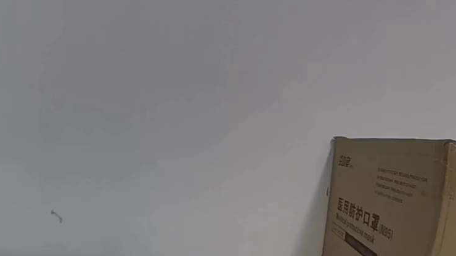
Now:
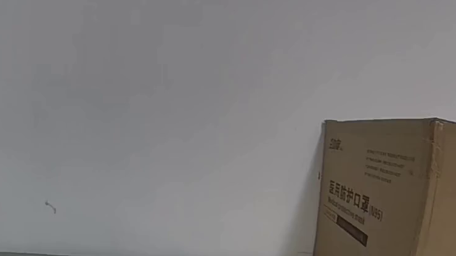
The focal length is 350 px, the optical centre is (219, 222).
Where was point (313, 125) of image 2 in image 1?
[322, 142]
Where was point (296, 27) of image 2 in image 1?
[308, 43]
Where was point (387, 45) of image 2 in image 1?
[398, 63]
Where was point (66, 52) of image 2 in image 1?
[77, 61]
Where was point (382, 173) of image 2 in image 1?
[394, 193]
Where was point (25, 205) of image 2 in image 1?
[31, 213]
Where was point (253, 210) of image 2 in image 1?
[261, 225]
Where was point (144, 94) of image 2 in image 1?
[155, 106]
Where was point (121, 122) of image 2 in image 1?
[131, 133]
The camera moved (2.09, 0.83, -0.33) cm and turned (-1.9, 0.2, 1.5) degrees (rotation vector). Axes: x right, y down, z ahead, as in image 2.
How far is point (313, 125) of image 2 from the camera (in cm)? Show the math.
Same point in image 1: (322, 142)
Lens distortion: too large to triangulate
Depth ≈ 111.7 cm
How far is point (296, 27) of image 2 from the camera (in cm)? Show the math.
Same point in image 1: (308, 43)
Lens distortion: too large to triangulate
Depth ≈ 102.4 cm
